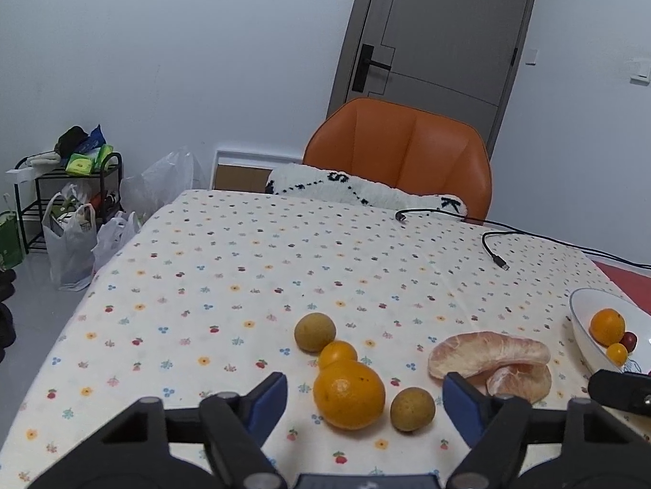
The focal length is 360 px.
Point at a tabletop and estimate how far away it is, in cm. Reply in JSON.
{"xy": [256, 261], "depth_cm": 32.5}
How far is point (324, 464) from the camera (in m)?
0.171
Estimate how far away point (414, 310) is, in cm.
31.6
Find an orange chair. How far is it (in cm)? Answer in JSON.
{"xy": [400, 151], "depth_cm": 89.2}
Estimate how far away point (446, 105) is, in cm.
157.2
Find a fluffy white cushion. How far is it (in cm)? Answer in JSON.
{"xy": [351, 192], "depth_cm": 79.3}
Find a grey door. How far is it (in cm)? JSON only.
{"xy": [442, 37], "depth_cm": 136.1}
